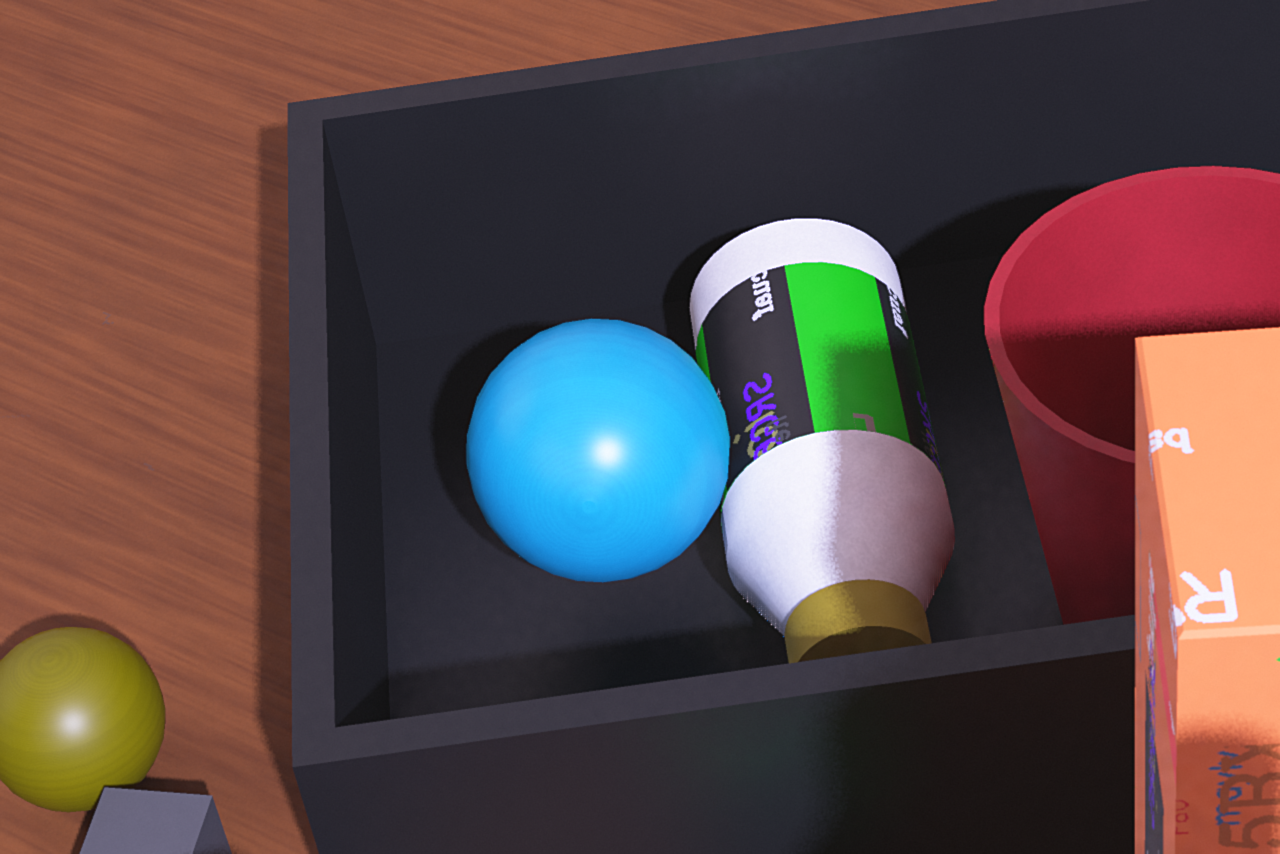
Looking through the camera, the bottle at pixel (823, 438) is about 651 mm away.
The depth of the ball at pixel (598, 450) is 633 mm.
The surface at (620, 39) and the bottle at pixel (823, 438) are 224 mm apart.
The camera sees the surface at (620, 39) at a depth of 842 mm.
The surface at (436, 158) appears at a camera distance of 721 mm.
